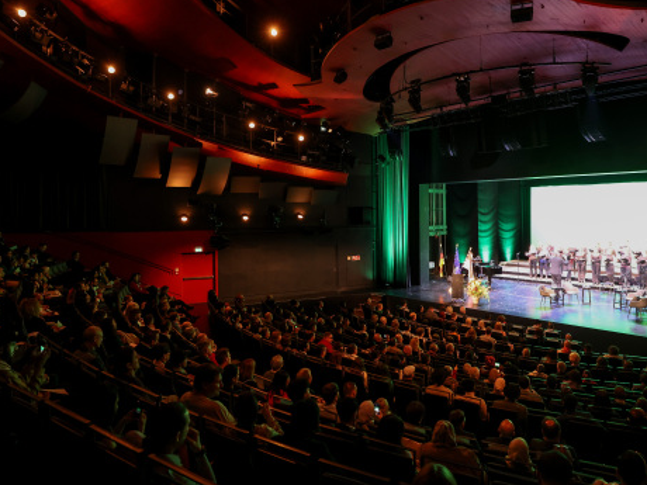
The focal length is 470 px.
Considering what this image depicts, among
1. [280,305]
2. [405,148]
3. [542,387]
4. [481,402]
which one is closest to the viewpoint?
[481,402]

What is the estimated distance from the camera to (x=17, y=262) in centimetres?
929

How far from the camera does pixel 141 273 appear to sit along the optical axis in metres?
14.3

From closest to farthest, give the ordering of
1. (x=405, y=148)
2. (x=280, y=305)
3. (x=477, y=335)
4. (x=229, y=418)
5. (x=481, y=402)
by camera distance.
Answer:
(x=229, y=418) < (x=481, y=402) < (x=477, y=335) < (x=280, y=305) < (x=405, y=148)

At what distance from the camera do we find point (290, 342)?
27.2 feet

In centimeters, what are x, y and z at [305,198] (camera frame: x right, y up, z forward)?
(-62, 163, 1751)

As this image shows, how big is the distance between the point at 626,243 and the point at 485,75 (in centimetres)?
764

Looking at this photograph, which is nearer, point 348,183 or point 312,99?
point 312,99

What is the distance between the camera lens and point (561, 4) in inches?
300

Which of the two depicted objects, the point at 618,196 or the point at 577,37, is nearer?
the point at 577,37

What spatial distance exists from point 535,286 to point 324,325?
1027 centimetres

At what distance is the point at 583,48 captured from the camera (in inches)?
419

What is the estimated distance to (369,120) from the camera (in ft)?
58.0

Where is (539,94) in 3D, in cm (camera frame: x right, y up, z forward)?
(651, 445, 1367)

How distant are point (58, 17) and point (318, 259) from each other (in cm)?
1116

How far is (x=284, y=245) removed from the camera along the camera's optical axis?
1783cm

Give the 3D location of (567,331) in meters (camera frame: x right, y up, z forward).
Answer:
(5.87, -2.12, 11.17)

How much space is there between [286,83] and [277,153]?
2.28m

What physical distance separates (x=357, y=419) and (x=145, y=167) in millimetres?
10174

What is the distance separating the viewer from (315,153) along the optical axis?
17163mm

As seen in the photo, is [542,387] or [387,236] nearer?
[542,387]

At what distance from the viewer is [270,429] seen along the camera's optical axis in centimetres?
362

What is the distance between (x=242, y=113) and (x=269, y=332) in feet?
31.8
